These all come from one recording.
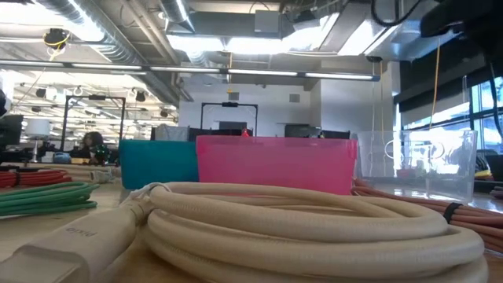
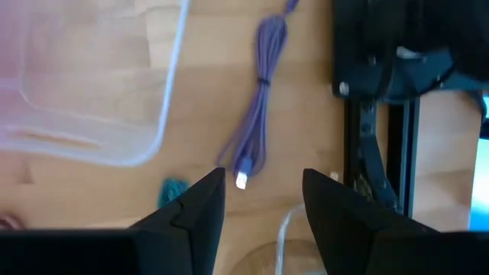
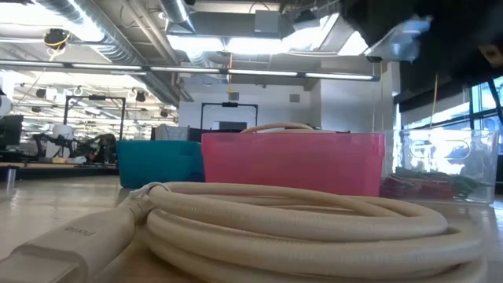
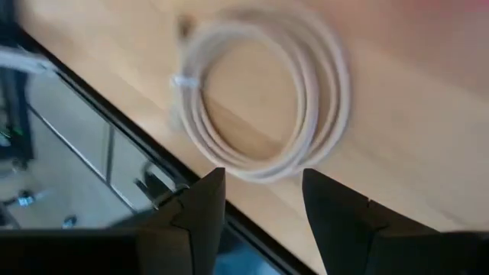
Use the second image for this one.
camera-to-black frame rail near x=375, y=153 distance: 245 mm
